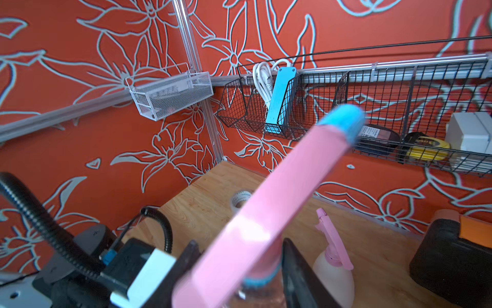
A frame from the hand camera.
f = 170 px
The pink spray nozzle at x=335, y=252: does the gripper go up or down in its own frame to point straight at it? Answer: down
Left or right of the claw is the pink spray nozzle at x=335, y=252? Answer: right
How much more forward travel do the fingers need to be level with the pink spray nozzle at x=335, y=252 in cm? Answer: 12.8
